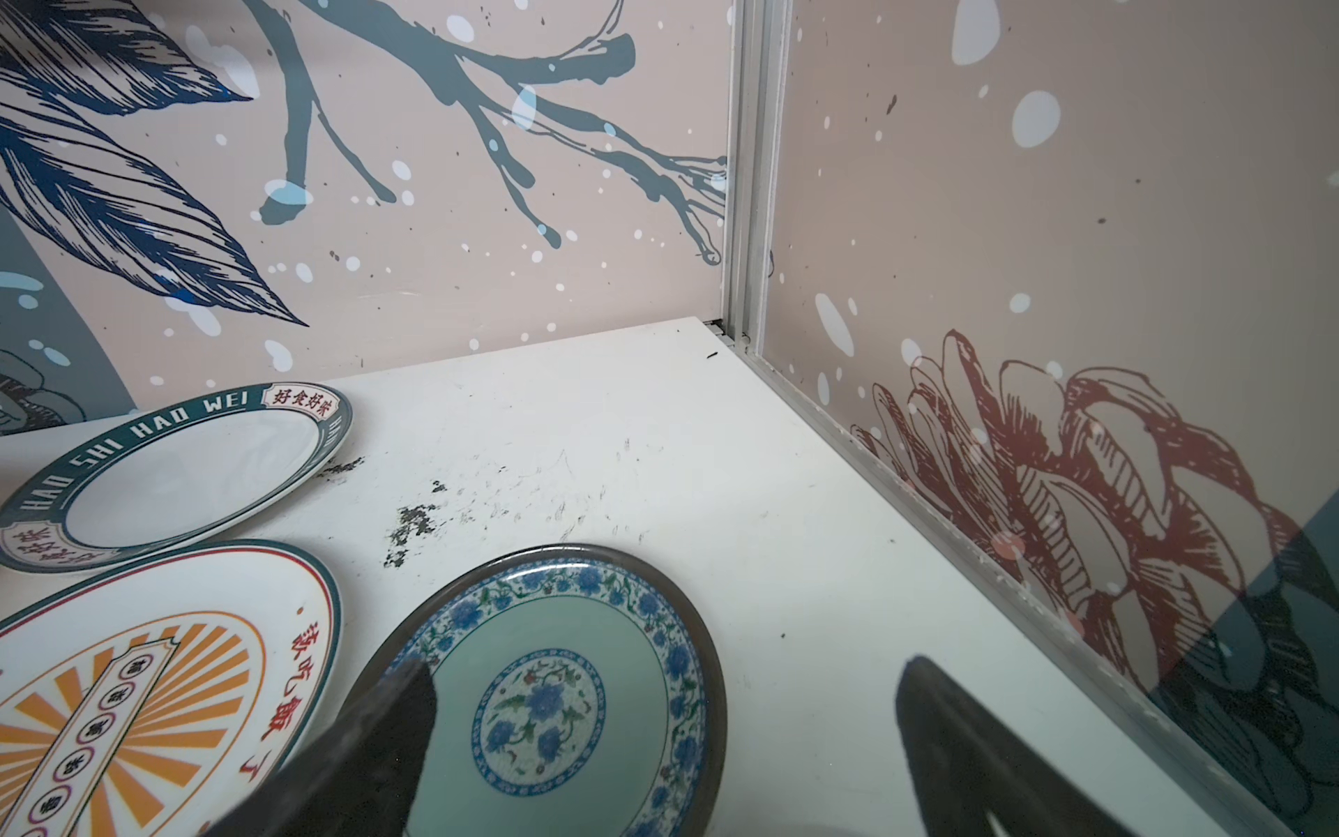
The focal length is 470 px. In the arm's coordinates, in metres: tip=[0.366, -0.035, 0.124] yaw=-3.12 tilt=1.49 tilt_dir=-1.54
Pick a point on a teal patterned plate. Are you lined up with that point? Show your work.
Teal patterned plate: pixel (572, 689)
Where the gripper would land if lowered vertically: below the image
Offset right in the image ≈ -0.042 m
Offset up in the image ≈ 0.061 m
Image right, in the arm's axes = (cos(yaw), sin(yaw)) = (cos(-3.12), sin(-3.12)) = (-1.000, -0.022)
Image up, in the arm's axes = (-sin(yaw), cos(yaw)) = (0.022, -1.000)
Move = offset right × image right + offset up × image up = -0.042 × (-1.000, -0.022) + 0.061 × (0.022, -1.000) = (0.043, -0.060) m
Target = tip + move = (0.366, -0.035) + (0.043, -0.060) = (0.409, -0.095) m
Distance to move = √(0.043² + (-0.060)²) = 0.074 m
Lined up (within 0.02 m)? 0.074 ≥ 0.02, so no
